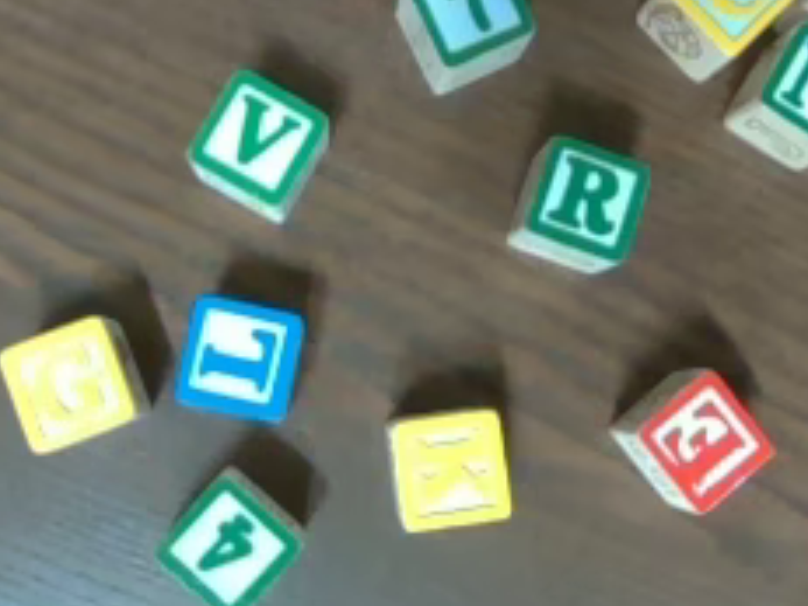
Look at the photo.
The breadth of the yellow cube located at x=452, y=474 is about 3.0cm.
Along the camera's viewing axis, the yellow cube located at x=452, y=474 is 31.4cm out.
